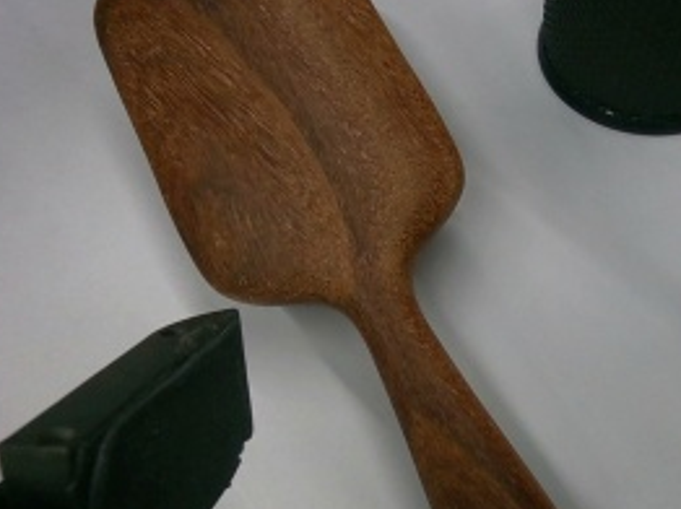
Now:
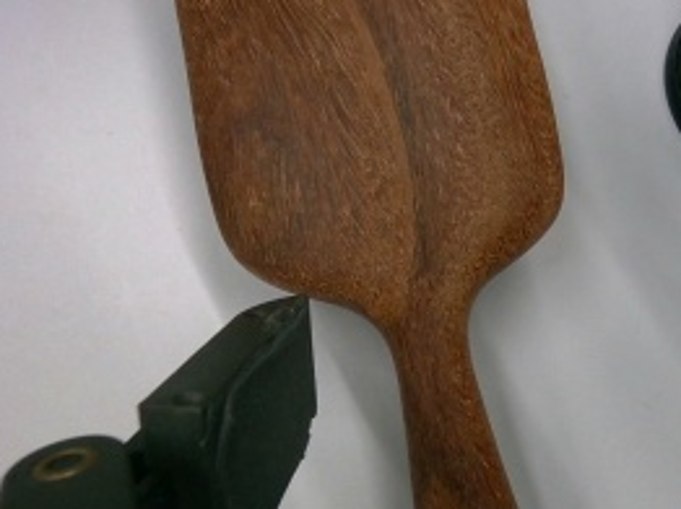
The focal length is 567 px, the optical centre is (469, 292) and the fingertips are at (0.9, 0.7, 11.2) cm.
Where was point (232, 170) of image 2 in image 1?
[198, 224]
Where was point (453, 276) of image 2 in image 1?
[385, 250]
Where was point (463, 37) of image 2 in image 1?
[346, 76]
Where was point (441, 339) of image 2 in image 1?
[390, 301]
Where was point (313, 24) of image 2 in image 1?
[231, 102]
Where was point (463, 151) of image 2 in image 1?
[367, 156]
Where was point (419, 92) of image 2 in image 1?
[322, 124]
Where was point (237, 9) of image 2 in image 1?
[175, 109]
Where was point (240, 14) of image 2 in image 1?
[178, 112]
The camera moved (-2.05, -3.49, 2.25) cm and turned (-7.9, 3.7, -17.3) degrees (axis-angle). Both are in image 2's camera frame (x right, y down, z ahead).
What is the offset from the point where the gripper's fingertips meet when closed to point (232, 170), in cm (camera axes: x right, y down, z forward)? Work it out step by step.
In image 1: (198, 224)
Lens distortion: small
Without the rotation = (198, 224) rotated by (7.9, -3.7, 17.3) degrees = (188, 50)
Parallax in y = 50 - 170 = -120 px
Pixels from centre = 50 - 292 = -242 px
Depth = (focal length * move down - pixels from centre * move ahead) / parallax = (567 * (-3.49) - (-242) * 2.25) / (-120) = (-1978.83 - (-544.5)) / (-120) = -1434.33 / (-120) = 12.0 cm
Right of the camera = (x - centre x) * depth / focal length = (232 - 469) * 12.0 / 567 = -5.0 cm
Down from the camera = (y - centre y) * depth / focal length = (170 - 292) * 12.0 / 567 = -2.6 cm
Offset = (right, down, depth) - fingertips = (-5.0, -2.6, 12.0) - (0.9, 0.7, 11.2) = (-5.9, -3.3, 0.8) cm
Is that point where the fingertips would close? no
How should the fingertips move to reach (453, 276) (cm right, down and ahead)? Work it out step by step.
In image 1: (385, 250)
Lens distortion: small
Without the rotation = (385, 250) rotated by (7.9, -3.7, 17.3) degrees = (374, 141)
Parallax in y = 141 - 276 = -135 px
Pixels from centre = 141 - 292 = -151 px
Depth = (focal length * move down - pixels from centre * move ahead) / parallax = (567 * (-3.49) - (-151) * 2.25) / (-135) = (-1978.83 - (-339.75)) / (-135) = -1639.08 / (-135) = 12.1 cm
Right of the camera = (x - centre x) * depth / focal length = (453 - 469) * 12.1 / 567 = -0.3 cm
Down from the camera = (y - centre y) * depth / focal length = (276 - 292) * 12.1 / 567 = -0.3 cm
Offset = (right, down, depth) - fingertips = (-0.3, -0.3, 12.1) - (0.9, 0.7, 11.2) = (-1.2, -1.0, 0.9) cm
Is that point where the fingertips would close? maybe
